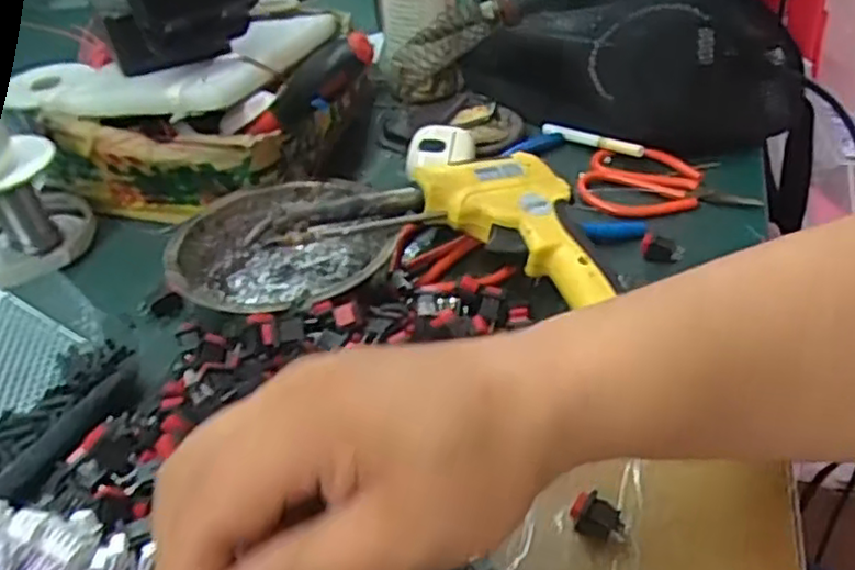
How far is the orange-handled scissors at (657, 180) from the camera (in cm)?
51.4
